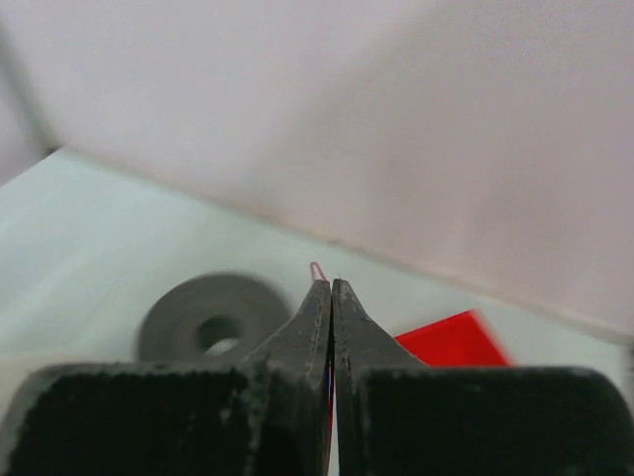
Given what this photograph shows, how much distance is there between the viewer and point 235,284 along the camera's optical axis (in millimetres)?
595

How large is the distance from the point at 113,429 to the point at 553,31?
20.55 inches

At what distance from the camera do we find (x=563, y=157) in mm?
503

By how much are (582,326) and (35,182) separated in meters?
1.01

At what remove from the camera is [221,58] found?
620mm

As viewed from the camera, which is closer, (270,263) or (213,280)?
(213,280)

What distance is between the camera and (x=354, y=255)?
0.73 metres

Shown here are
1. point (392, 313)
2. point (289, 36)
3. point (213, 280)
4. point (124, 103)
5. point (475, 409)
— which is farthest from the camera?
point (124, 103)

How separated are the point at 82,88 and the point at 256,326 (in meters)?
0.58

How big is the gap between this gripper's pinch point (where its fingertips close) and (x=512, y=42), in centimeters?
42.8

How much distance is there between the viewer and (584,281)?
1.978 ft

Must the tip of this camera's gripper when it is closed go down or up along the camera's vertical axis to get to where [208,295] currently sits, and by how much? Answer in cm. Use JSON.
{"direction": "down", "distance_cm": 5.9}

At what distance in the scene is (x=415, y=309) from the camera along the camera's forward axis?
0.65 m

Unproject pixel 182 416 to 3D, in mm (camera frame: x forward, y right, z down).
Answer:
(32, -10, 13)

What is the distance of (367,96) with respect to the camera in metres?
0.56

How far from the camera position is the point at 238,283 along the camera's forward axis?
1.951 ft

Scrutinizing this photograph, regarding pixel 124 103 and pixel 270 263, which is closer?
pixel 270 263

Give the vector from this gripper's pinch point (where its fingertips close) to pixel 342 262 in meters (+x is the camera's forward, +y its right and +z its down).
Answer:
(0.569, 0.038, 0.023)

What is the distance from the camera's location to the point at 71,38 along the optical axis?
722 millimetres

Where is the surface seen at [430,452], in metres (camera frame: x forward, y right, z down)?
(0.030, 0.008, 0.015)

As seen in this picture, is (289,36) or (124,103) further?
(124,103)

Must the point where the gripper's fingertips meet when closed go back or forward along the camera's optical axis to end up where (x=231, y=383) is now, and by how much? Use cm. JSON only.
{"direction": "back", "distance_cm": 11.6}

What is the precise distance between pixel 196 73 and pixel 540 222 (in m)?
0.55

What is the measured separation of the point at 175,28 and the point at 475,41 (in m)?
0.42

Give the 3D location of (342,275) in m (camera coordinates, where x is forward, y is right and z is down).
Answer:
(0.697, 0.042, 0.061)

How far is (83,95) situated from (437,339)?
0.76m

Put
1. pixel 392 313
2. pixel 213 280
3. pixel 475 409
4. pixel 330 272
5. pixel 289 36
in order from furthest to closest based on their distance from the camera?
pixel 330 272 > pixel 392 313 > pixel 213 280 > pixel 289 36 > pixel 475 409
